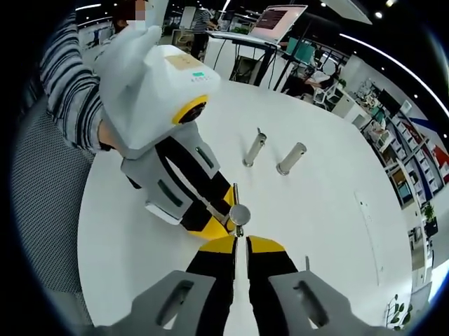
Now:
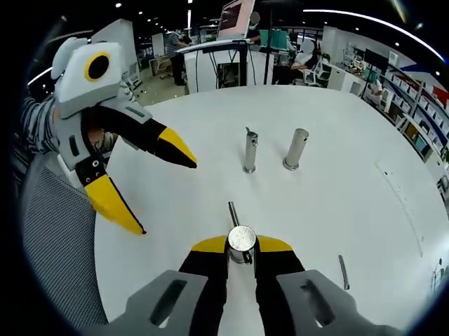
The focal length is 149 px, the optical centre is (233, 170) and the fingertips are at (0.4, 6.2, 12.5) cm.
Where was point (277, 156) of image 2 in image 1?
[273, 159]
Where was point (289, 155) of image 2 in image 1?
[284, 162]
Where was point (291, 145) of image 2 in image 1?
[288, 154]
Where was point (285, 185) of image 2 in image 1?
[274, 186]
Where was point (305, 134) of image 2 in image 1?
[303, 148]
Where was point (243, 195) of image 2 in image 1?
[240, 183]
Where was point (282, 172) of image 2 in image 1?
[274, 174]
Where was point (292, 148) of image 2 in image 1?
[288, 156]
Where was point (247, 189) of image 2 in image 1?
[244, 179]
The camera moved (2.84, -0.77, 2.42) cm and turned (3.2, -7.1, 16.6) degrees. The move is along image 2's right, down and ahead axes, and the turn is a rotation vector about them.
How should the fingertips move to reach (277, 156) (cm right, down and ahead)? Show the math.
Match in image 1: (273, 159)
Lens distortion: small
Corrected for the turn = (273, 159) rotated by (-3.2, 7.1, -16.6) degrees = (289, 153)
Shift in x = 289 - 277 = 12 px
Pixels from centre = 289 - 233 = 56 px
Depth = (focal length * move right - pixels from centre * move ahead) / shift = (149 * 2.84 - 56 * 2.42) / 12 = (423.16 - 135.52) / 12 = 287.64 / 12 = 24.0 cm
Right of the camera ≈ 7.3 cm
Down from the camera ≈ -2.4 cm
From the fingertips = (right, down, depth) - fingertips = (7.3, -2.4, 24.0) - (0.4, 6.2, 12.5) = (6.9, -8.6, 11.5) cm
Would the fingertips close on that exact spot? no
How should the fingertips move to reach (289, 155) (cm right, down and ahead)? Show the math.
Match in image 1: (284, 162)
Lens distortion: small
Corrected for the turn = (284, 162) rotated by (-3.2, 7.1, -16.6) degrees = (302, 152)
Shift in x = 302 - 289 = 13 px
Pixels from centre = 302 - 233 = 69 px
Depth = (focal length * move right - pixels from centre * move ahead) / shift = (149 * 2.84 - 69 * 2.42) / 13 = (423.16 - 166.98) / 13 = 256.18 / 13 = 19.7 cm
Right of the camera ≈ 7.8 cm
Down from the camera ≈ -2.1 cm
From the fingertips = (right, down, depth) - fingertips = (7.8, -2.1, 19.7) - (0.4, 6.2, 12.5) = (7.4, -8.3, 7.2) cm
Would the fingertips close on that exact spot? no
